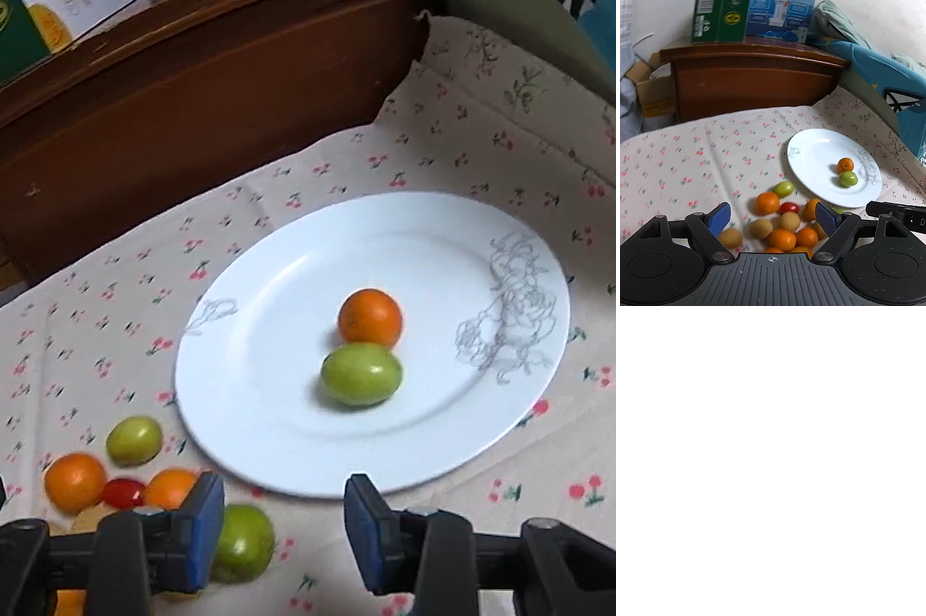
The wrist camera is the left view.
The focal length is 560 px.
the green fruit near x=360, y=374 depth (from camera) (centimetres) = 24
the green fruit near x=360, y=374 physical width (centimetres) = 4
